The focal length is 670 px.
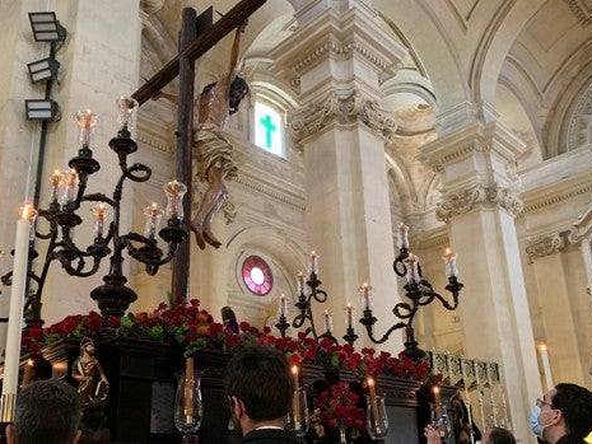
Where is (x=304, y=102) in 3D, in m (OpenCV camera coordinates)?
(0.13, -1.78, 9.98)

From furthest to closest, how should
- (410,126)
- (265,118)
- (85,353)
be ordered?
(410,126), (265,118), (85,353)

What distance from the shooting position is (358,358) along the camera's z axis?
4.66 meters

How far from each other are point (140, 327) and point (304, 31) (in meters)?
7.31

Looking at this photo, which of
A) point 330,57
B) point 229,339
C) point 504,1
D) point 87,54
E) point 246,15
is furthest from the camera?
point 504,1

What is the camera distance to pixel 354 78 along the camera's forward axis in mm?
9698

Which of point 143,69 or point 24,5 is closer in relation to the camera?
point 24,5

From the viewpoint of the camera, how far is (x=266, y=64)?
18.3m

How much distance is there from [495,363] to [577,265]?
546 centimetres

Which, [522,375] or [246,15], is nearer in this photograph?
[246,15]

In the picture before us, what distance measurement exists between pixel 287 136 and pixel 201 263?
6954 mm

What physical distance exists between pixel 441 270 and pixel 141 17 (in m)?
14.7

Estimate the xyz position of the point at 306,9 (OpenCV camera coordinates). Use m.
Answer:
(0.16, -3.28, 10.38)

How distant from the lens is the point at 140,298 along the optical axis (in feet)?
41.4

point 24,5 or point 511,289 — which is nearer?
point 24,5

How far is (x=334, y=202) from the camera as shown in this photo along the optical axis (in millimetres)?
9028

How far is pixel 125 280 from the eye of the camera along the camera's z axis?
3641mm

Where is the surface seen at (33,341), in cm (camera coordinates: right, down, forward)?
(-138, 63, 354)

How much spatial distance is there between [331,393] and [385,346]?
169 inches

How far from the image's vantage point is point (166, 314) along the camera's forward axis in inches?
142

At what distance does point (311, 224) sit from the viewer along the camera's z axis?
9327 mm

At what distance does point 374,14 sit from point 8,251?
7.01 m

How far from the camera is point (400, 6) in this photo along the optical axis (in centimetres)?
1317
